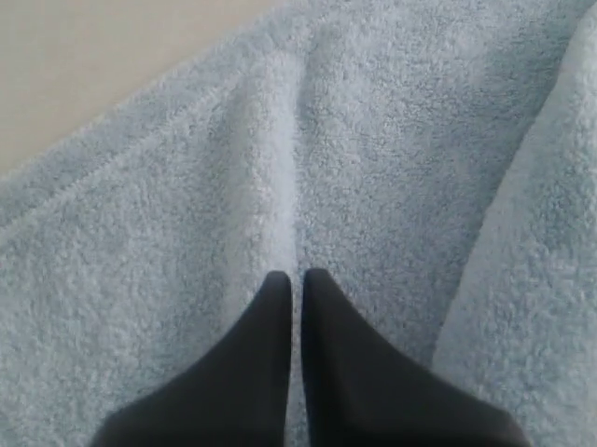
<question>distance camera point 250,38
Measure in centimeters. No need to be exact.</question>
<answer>Maybe 23 cm.</answer>
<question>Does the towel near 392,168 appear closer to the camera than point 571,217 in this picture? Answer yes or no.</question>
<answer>no</answer>
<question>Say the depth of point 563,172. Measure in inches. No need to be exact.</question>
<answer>It's 6 in away.</answer>
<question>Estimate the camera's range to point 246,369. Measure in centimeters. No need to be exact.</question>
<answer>About 7 cm from the camera.</answer>
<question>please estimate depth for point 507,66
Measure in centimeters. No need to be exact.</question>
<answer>The depth is 23 cm.</answer>
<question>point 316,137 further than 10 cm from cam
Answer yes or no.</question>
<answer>yes</answer>
